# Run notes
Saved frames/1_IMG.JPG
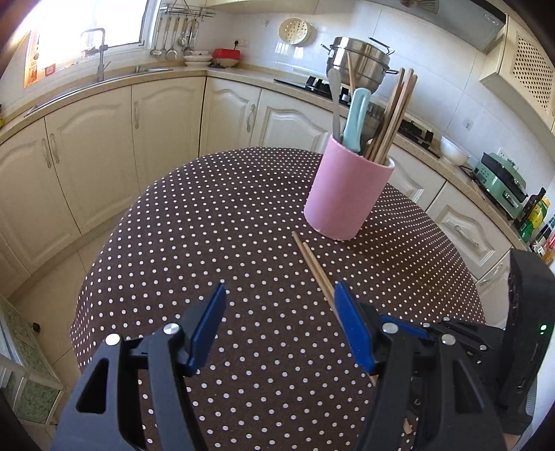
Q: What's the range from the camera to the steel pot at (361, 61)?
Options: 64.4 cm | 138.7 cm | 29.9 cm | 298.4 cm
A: 64.4 cm
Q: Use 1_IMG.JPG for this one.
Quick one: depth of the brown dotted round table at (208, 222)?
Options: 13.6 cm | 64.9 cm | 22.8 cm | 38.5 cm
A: 22.8 cm
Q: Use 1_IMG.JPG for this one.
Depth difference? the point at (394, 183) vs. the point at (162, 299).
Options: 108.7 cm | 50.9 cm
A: 50.9 cm
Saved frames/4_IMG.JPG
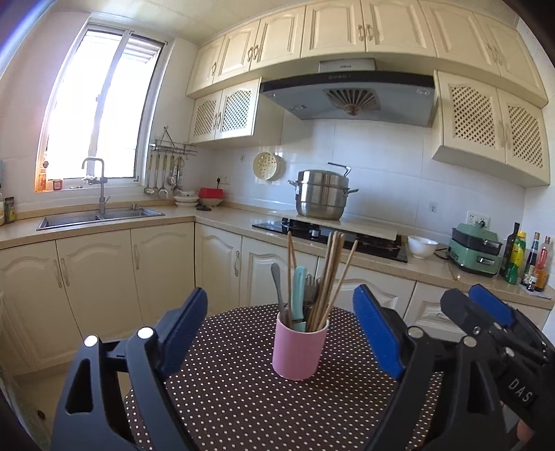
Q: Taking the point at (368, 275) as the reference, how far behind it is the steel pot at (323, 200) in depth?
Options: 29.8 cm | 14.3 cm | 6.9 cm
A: 29.8 cm
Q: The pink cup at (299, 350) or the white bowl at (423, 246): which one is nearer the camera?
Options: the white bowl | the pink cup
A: the pink cup
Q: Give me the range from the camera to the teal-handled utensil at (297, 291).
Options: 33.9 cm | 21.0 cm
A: 33.9 cm
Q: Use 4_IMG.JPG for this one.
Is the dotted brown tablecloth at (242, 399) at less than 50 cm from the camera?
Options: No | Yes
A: Yes
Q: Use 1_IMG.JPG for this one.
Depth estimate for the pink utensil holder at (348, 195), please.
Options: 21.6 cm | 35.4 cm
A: 21.6 cm
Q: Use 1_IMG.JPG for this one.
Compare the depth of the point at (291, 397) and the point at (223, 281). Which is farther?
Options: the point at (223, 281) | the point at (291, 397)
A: the point at (223, 281)
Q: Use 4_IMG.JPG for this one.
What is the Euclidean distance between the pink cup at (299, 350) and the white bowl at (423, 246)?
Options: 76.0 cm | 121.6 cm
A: 76.0 cm
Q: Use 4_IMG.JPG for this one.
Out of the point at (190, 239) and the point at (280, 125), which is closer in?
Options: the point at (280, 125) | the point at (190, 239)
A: the point at (190, 239)
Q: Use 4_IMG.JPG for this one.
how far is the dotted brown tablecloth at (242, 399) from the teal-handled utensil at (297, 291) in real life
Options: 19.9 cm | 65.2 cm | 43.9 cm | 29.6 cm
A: 19.9 cm
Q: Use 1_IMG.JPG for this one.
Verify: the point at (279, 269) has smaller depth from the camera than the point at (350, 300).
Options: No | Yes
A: No
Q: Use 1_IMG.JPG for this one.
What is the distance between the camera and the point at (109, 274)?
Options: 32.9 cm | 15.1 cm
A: 15.1 cm
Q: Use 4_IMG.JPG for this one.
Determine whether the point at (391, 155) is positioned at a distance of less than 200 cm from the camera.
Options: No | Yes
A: Yes
